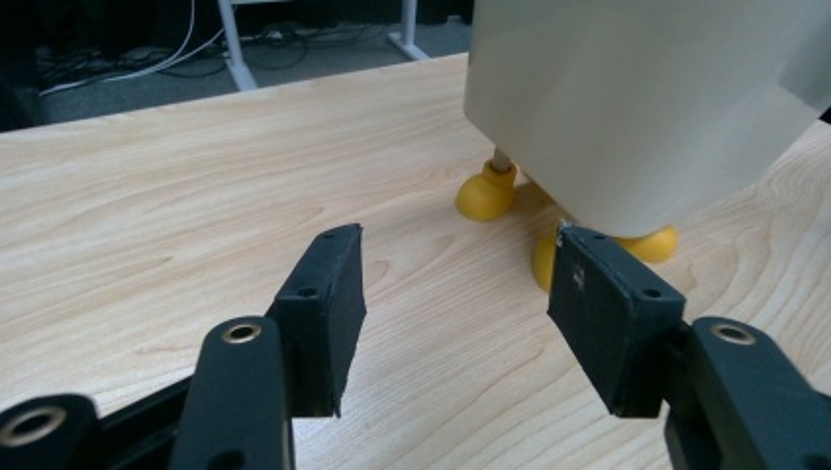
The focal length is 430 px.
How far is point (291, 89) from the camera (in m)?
0.399
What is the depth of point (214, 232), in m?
0.272
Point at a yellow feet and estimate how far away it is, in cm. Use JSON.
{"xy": [487, 190], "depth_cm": 29.6}
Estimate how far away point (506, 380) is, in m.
0.221
